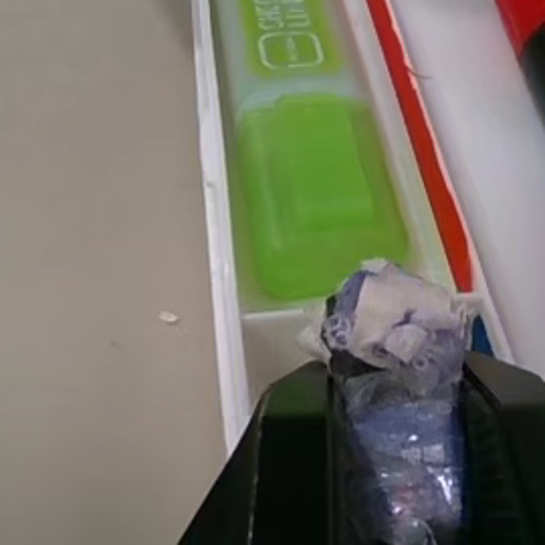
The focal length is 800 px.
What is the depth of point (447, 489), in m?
0.08
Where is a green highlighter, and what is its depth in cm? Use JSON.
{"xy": [313, 198], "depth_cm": 12.9}
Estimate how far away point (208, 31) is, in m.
0.16
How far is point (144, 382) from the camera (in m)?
0.13
